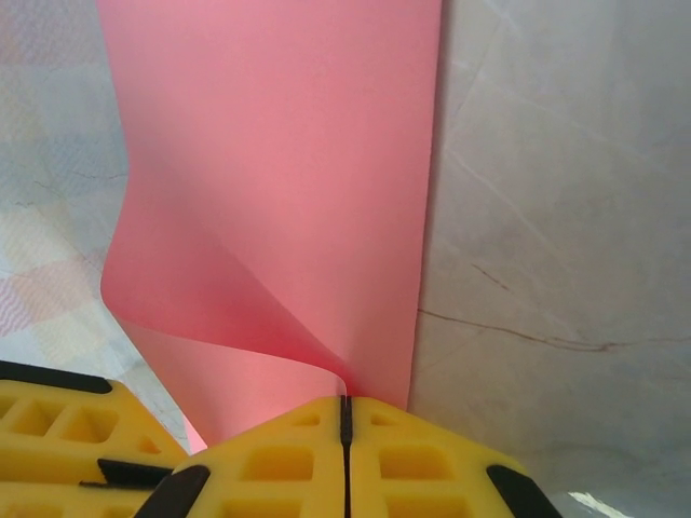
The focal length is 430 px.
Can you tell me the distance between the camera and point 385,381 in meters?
0.09

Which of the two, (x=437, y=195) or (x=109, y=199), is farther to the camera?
(x=109, y=199)

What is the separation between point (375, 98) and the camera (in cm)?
6.9

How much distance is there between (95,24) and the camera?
0.11 m

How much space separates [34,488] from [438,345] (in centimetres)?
8.5

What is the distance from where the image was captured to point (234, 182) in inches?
3.78

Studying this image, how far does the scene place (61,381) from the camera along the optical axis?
111 mm

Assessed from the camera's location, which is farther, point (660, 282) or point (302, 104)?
point (302, 104)

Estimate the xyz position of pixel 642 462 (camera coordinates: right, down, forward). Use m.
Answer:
(0.046, 0.031, 0.064)

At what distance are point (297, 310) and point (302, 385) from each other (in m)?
0.02

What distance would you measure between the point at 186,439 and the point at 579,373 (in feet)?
0.54

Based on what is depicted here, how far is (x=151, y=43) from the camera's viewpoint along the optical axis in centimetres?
9.8

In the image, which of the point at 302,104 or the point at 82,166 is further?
the point at 82,166

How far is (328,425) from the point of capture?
76 mm

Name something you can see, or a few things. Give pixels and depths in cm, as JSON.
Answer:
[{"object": "paper", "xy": [281, 162], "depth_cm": 8.6}]

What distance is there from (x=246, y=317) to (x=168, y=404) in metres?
0.09

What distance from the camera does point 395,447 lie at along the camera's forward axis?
0.07 metres

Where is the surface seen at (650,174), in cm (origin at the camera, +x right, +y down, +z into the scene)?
(3.8, -1.0, 5.1)
